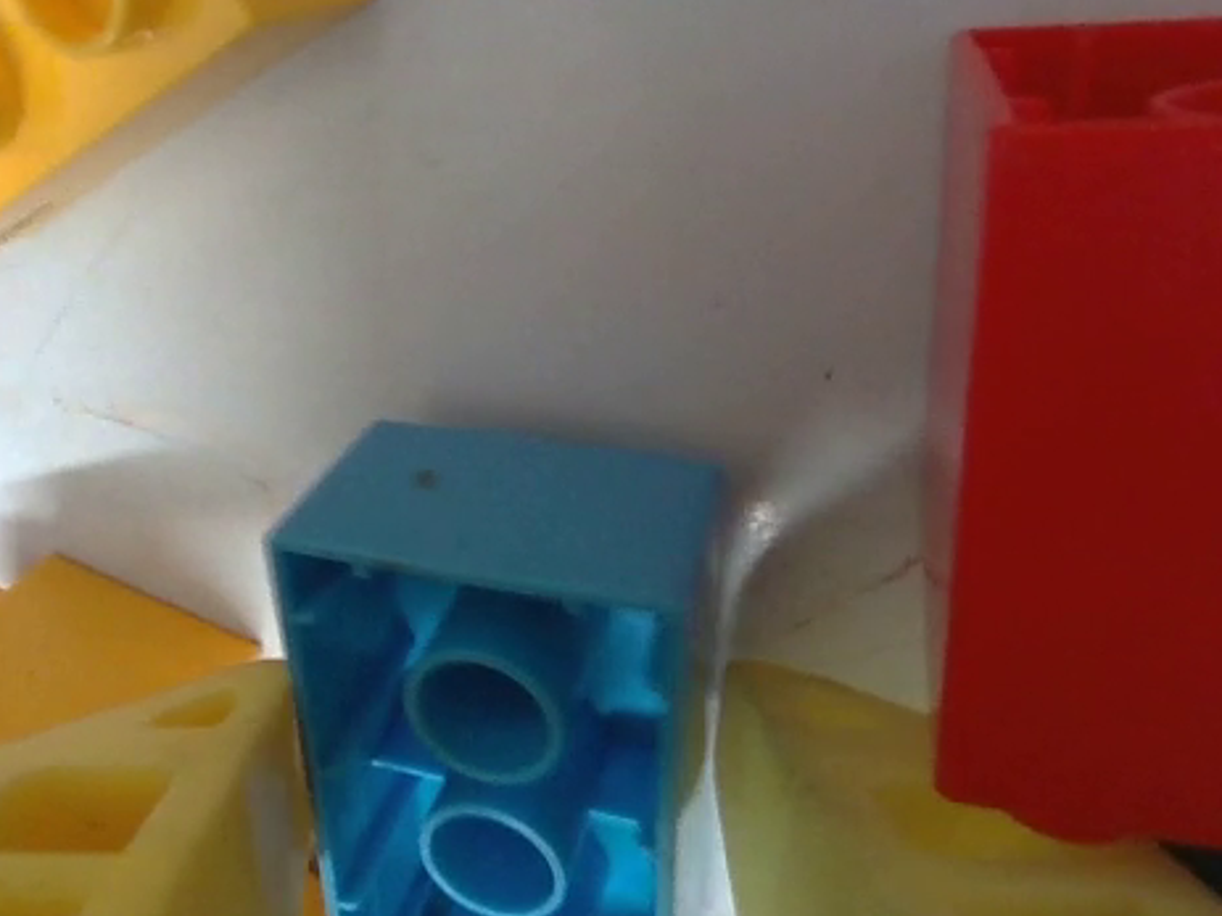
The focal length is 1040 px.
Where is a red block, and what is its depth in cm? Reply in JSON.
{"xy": [1144, 428], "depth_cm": 4.8}
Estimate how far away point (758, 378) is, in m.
0.085
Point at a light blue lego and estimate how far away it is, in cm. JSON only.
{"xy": [476, 621], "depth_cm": 7.8}
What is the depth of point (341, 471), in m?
0.085
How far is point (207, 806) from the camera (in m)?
0.066
